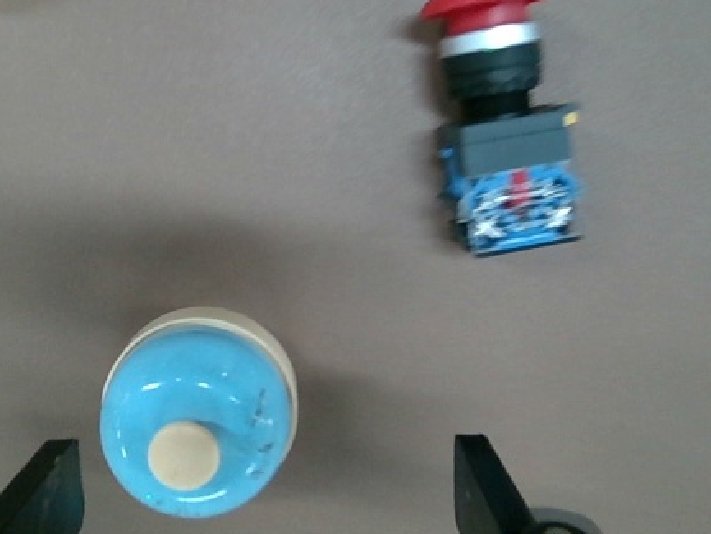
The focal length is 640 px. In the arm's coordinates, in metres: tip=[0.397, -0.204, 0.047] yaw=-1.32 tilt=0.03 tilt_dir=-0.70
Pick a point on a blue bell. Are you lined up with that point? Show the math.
Blue bell: pixel (201, 391)
Spot straight below the gripper: (269, 412)
Offset right in the image ≈ -0.020 m
Offset up in the image ≈ 0.008 m
Image right, in the arm's axes = (cos(yaw), sin(yaw)) = (cos(-1.32), sin(-1.32)) = (0.248, -0.969)
Image up, in the arm's axes = (-sin(yaw), cos(yaw)) = (0.969, 0.248)
Move = offset right · image right + offset up · image up = -0.020 · (0.248, -0.969) + 0.008 · (0.969, 0.248) = (0.003, 0.021) m
Target = tip + move = (0.397, -0.204) + (0.003, 0.021) = (0.400, -0.183) m
Length of the move = √(0.003² + 0.021²) = 0.021 m
Lined up (within 0.02 m)? 0.021 ≥ 0.02, so no
